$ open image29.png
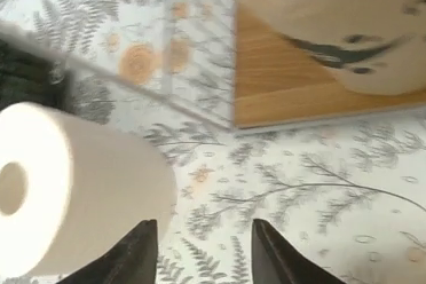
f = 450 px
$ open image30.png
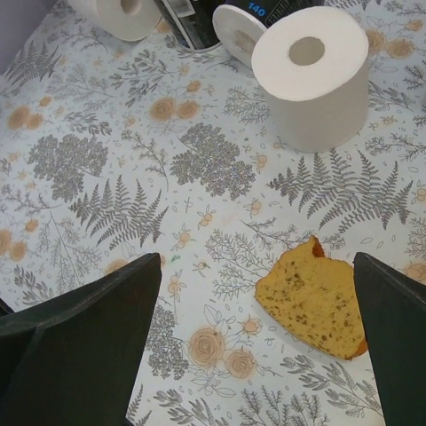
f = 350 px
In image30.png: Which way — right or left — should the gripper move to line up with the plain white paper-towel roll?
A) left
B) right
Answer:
B) right
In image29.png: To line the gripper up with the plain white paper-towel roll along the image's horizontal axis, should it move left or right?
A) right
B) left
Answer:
B) left
